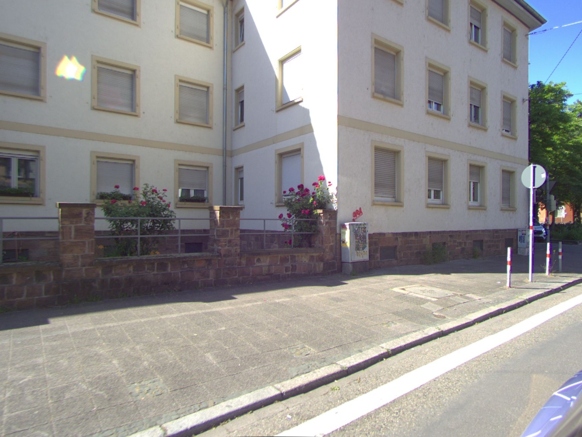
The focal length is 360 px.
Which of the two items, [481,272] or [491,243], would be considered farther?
[491,243]

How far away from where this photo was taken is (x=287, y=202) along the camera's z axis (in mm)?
9670

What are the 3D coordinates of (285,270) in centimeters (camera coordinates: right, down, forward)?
(-12, 116, 845)

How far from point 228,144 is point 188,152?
5.59 feet

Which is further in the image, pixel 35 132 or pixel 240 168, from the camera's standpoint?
pixel 240 168

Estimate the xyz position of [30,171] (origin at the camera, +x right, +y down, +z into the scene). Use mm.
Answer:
(-7900, -1375, 10627)

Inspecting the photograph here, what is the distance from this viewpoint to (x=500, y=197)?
15.1 m

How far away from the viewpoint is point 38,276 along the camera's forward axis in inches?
219

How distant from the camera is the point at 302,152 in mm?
10773

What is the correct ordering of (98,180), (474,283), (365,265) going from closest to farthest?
(474,283) < (365,265) < (98,180)

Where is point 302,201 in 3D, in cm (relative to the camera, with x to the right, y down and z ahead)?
(31, -43, 954)

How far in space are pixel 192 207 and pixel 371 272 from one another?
7.15m

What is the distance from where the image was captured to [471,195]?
13694 millimetres

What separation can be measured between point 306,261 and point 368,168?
3.29 meters

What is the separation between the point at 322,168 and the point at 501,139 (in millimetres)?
9409

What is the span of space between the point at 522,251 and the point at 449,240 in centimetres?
573

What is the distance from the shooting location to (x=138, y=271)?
21.3ft

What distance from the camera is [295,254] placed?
8.71 metres

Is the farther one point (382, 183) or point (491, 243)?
point (491, 243)

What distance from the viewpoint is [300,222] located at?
31.5ft

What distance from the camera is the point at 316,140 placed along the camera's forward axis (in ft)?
33.7

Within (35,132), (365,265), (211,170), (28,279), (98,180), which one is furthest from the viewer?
(211,170)

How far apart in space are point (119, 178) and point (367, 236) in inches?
328
